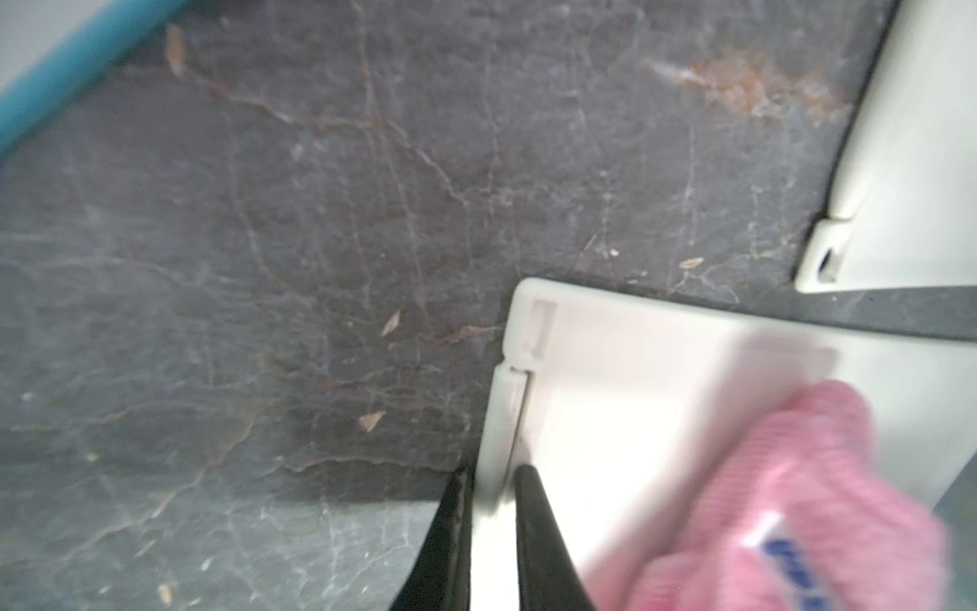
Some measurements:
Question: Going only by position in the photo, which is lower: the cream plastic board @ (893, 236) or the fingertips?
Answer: The fingertips.

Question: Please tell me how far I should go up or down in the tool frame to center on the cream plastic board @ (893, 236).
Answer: Up 5.9 cm.

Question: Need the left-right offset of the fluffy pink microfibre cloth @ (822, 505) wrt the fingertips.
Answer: Right 9.3 cm.

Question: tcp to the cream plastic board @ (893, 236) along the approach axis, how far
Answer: 3.2 cm.

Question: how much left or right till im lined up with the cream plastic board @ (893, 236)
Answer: Right 11.6 cm.

